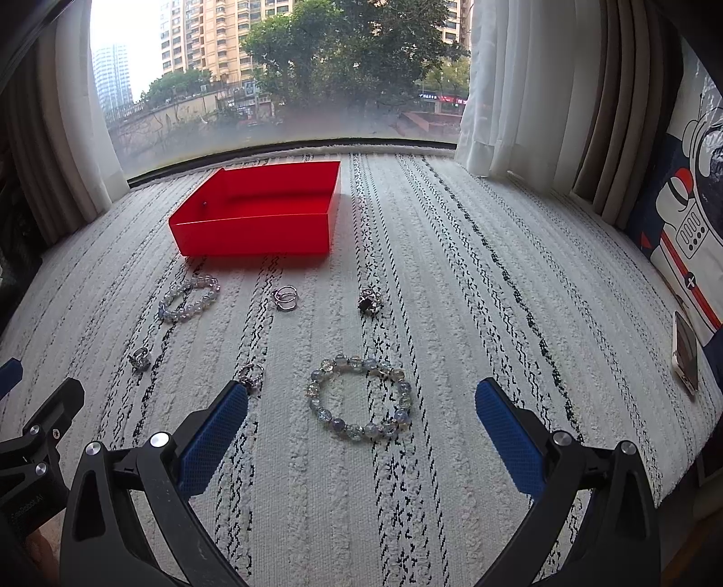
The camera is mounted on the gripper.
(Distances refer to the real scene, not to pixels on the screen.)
Q1. How far do you reckon the spot at pixel [403, 471] is from the spot at pixel [384, 260]?
A1. In the real scene, the spot at pixel [403, 471] and the spot at pixel [384, 260] are separated by 216 mm, point to point.

Q2. Find out if the spot at pixel [384, 260] is farther than 600 mm from the camera
True or false?
A2. false

Q3. How much farther into the scene does the spot at pixel [359, 84] lie than the spot at pixel [403, 471]?
A3. The range offset of the spot at pixel [359, 84] beyond the spot at pixel [403, 471] is 341 mm.

Q4. checking depth order, the spot at pixel [439, 240] or the spot at pixel [228, 412] nearer the camera?
A4. Looking at the spot at pixel [439, 240] and the spot at pixel [228, 412], what sits nearer the lens is the spot at pixel [228, 412].

Q5. Straight-line distance, the spot at pixel [439, 240] to the spot at pixel [195, 177]?
A5. The distance of the spot at pixel [439, 240] from the spot at pixel [195, 177] is about 579 mm.

